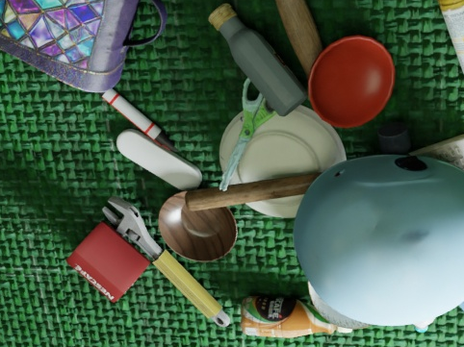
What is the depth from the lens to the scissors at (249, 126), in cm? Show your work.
Opposite edges: (250, 79), (223, 190)
Physical size across the line of sight ≈ 15.5 cm
Apparent size = √((250 − 223)² + (190 − 79)²) = 114 px
Focal length ≈ 880 px
Distance = focal length × physical size / apparent size = 880 × 15.5 / 114 = 119.6 cm
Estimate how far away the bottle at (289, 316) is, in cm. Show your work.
Opposite edges: (240, 325), (351, 330)
Physical size across the line of sight ≈ 16.7 cm
Apparent size = √((351 − 240)² + (330 − 325)²) = 111 px
Distance = focal length × physical size / apparent size = 880 × 16.7 / 111 = 132.4 cm
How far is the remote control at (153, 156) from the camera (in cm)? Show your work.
Opposite edges: (118, 135), (199, 185)
Physical size across the line of sight ≈ 13.9 cm
Apparent size = √((199 − 118)² + (185 − 135)²) = 95 px
Distance = focal length × physical size / apparent size = 880 × 13.9 / 95 = 128.8 cm
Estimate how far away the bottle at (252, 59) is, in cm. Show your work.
Opposite edges: (215, 9), (295, 108)
Physical size across the line of sight ≈ 16.6 cm
Apparent size = √((295 − 215)² + (108 − 9)²) = 127 px
Distance = focal length × physical size / apparent size = 880 × 16.6 / 127 = 115.0 cm
